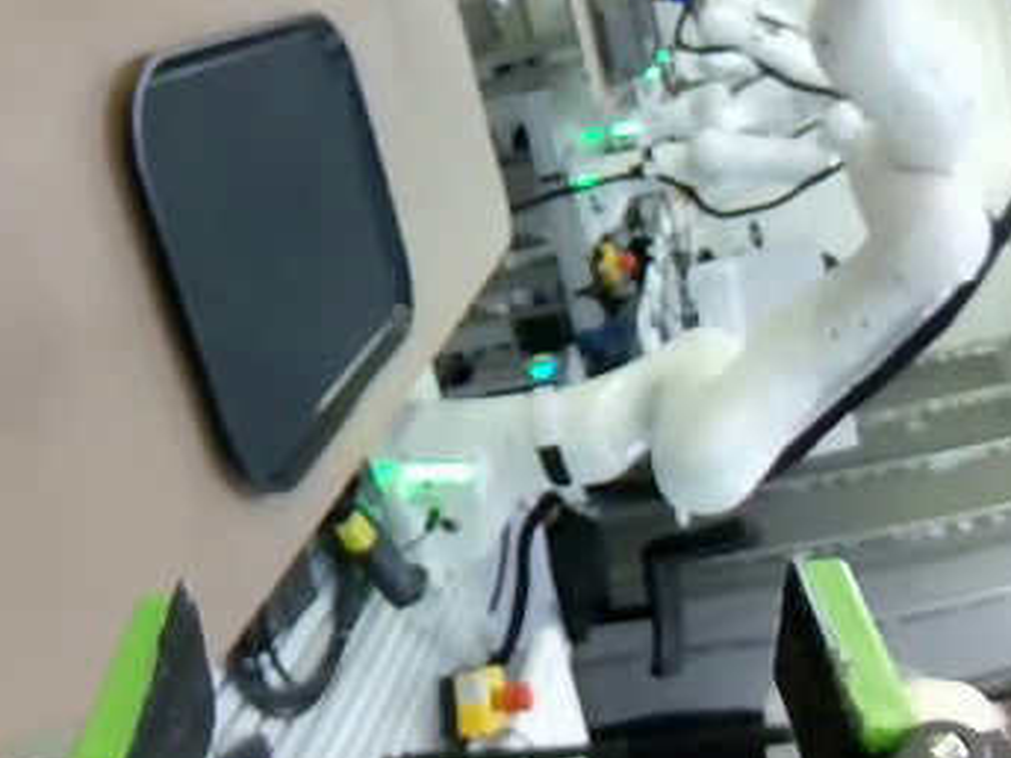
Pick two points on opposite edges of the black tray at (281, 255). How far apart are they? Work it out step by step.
Real span ≈ 26.4 cm
Edges: (222, 42), (332, 437)
Apparent span = √((332 - 222)² + (437 - 42)²) = 410 px
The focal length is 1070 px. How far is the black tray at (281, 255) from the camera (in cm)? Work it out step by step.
Distance from the camera = focal length × real span / apparent span = 1070 × 26.4 / 410 = 68.9 cm
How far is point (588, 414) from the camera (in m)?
1.100
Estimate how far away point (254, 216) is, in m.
0.668
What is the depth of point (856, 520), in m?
4.676
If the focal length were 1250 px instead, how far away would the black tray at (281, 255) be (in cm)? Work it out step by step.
Distance from the camera = focal length × real span / apparent span = 1250 × 26.4 / 410 = 80.5 cm
